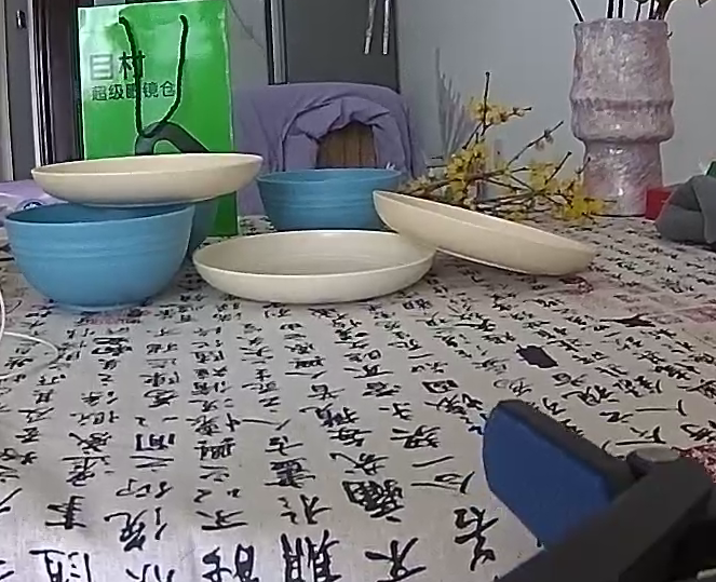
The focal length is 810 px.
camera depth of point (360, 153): 62.3 in
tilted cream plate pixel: (482, 230)
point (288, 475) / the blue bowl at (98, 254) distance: 11.1 in
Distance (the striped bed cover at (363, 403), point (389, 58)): No striped bed cover visible
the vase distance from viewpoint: 37.1 in
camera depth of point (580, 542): 3.2 in
